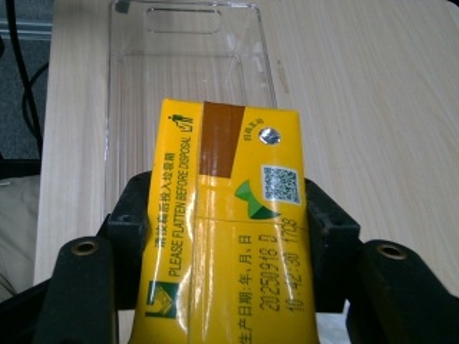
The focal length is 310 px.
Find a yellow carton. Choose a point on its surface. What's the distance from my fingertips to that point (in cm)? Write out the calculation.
Where the fingertips would meet: at (212, 190), depth: about 11.2 cm
Yellow carton: at (227, 284), depth: about 7.2 cm
Forward = object depth - fingertip depth = 7.2 - 11.2 = -4.0 cm
Right of the fingertips: about 0.0 cm
Down from the fingertips: about 1.9 cm
Distance = sqrt(forward^2 + right^2 + down^2) = sqrt((-4.0)^2 + 0.0^2 + 1.9^2) = 4.4 cm
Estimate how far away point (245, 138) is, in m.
0.085
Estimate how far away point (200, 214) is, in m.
0.078
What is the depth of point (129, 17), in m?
0.411
